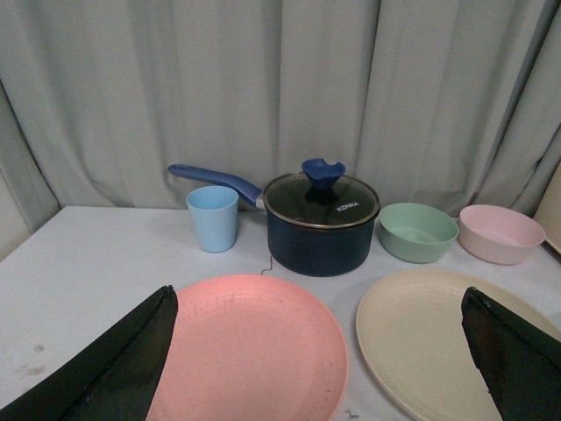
<question>How far off is the pink plate near (250,350) from whoever took this picture, in cm? Leave out the unit.</question>
<answer>38.8</answer>
<question>I'm aiming for the pink plate near (250,350): left or right from here?</question>
<answer>left</answer>
<question>In the camera's picture, would you move the gripper up or down to point at the pink plate near (250,350)?</question>
<answer>down</answer>
